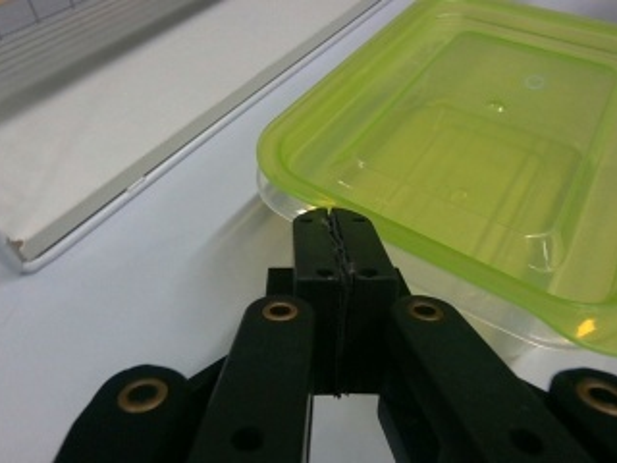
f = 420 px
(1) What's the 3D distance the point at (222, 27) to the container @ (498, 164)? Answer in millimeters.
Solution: Close to 176 millimeters.
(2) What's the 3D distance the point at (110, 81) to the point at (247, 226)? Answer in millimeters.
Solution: Close to 117 millimeters.
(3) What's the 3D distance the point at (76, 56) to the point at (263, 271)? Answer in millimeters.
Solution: Close to 177 millimeters.
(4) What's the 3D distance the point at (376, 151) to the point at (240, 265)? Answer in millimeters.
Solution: Close to 89 millimeters.
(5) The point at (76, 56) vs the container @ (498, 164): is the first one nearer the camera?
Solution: no
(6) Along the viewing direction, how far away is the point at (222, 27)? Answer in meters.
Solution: Roughly 0.251 meters from the viewpoint.
